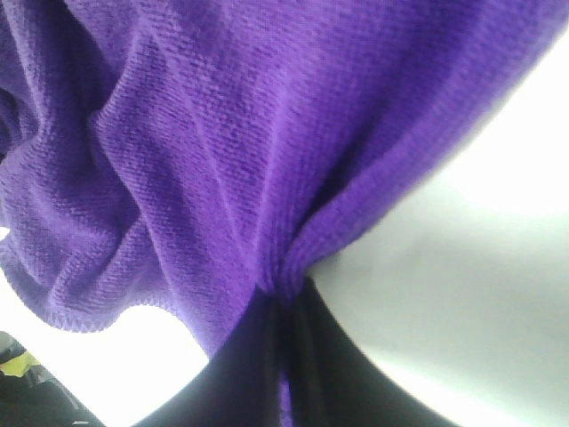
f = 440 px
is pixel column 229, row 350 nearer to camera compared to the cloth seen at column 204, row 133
Yep
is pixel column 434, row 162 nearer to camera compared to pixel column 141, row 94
Yep
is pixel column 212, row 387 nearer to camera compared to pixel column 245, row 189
Yep
